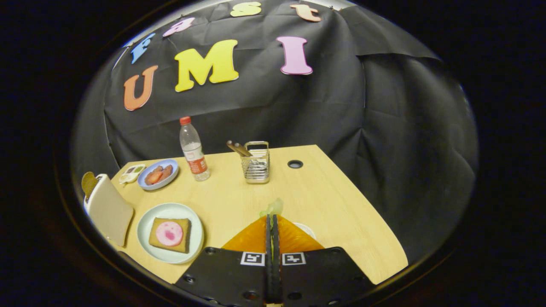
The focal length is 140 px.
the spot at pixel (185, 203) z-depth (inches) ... 12.2
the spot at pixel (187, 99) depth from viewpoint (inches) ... 22.1
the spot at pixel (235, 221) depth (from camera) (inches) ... 10.8
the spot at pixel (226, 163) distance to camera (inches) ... 21.6
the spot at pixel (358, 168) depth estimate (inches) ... 32.6
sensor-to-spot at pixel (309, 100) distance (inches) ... 27.4
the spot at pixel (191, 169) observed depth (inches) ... 15.4
